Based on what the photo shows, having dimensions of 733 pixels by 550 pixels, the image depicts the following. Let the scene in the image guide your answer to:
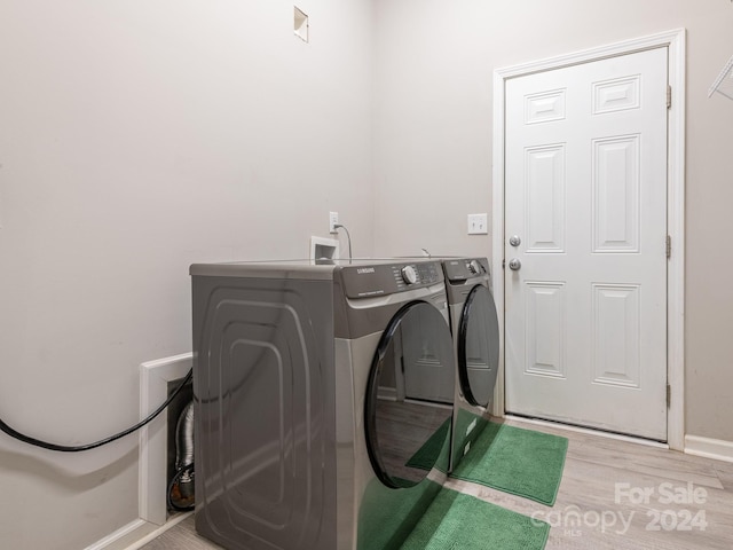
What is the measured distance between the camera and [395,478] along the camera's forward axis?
112 cm

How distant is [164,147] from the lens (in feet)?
4.53

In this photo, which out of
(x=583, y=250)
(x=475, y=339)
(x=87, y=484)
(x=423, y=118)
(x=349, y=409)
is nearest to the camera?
(x=349, y=409)

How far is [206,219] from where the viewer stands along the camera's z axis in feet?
5.02

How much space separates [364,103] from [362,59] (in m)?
0.27

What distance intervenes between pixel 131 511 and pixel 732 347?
98.2 inches

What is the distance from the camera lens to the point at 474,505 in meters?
1.45

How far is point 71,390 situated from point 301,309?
73 cm

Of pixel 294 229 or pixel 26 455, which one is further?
pixel 294 229

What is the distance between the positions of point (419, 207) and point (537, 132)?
77cm

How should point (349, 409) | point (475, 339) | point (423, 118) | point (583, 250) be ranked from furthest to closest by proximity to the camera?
point (423, 118) → point (583, 250) → point (475, 339) → point (349, 409)

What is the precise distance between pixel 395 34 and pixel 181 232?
1986mm

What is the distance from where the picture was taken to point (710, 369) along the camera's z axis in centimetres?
182

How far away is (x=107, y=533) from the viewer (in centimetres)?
122

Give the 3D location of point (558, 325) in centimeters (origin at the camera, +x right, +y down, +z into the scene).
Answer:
(104, 28, 214)

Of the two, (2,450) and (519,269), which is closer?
(2,450)

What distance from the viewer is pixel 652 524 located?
1350 millimetres

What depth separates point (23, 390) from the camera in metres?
1.04

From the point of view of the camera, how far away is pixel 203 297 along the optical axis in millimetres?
1286

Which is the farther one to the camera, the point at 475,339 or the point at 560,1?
the point at 560,1

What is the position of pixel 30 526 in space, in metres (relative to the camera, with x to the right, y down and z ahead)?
(-0.89, 0.67, 1.05)

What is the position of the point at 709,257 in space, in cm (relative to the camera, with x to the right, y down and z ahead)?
(156, -8, 180)

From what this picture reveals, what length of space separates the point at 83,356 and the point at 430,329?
1.05 meters
